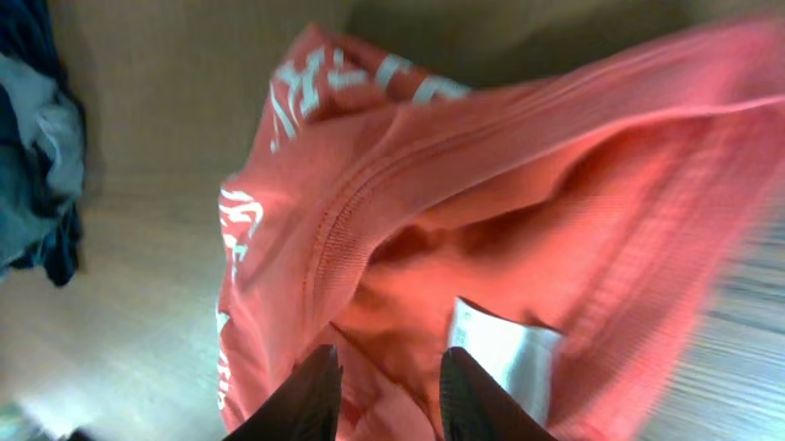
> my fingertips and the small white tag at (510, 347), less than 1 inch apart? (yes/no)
no
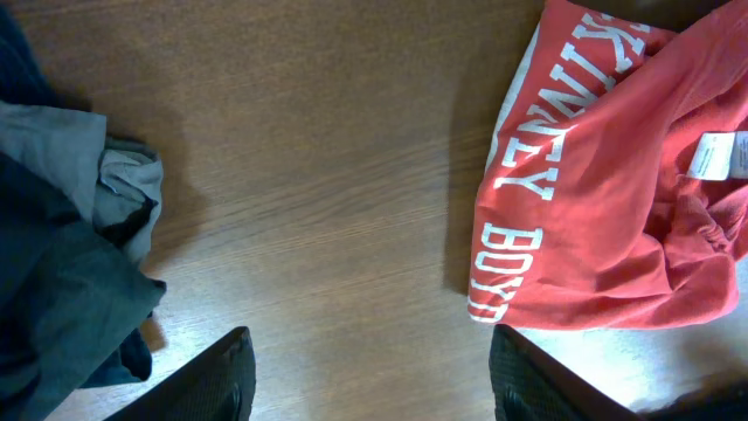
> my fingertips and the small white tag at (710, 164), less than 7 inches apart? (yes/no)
no
